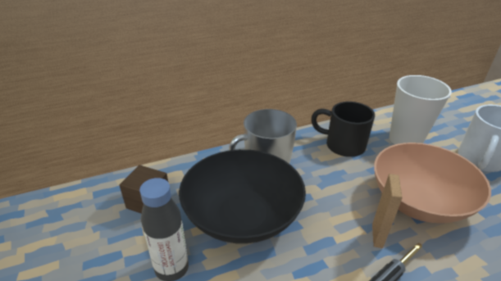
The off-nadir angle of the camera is 54 degrees.
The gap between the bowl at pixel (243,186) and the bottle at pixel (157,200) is 19 mm.
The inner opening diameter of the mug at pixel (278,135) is 80 mm.
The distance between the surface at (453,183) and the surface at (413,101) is 142 mm.
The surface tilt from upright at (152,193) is 89 degrees.
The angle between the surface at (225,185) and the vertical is 55 degrees.
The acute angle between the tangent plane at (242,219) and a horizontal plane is 0 degrees.
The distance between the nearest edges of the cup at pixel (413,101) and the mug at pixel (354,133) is 41 mm.
